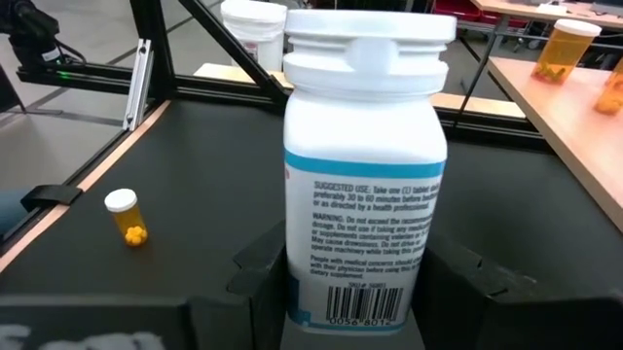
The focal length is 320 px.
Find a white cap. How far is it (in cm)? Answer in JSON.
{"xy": [120, 200], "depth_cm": 30.2}
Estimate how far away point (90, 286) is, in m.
0.296
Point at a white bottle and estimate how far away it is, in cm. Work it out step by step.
Location: (364, 140)
Endpoints: (286, 169), (440, 177)
Apparent size = sqrt((440 - 286)^2 + (177 - 169)^2) = 154 px
Physical size ≈ 3.6 cm
Distance from the camera = focal length * physical size / apparent size = 320 * 3.6 / 154 = 7.5 cm
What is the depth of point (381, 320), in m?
0.089
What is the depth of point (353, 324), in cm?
8.9
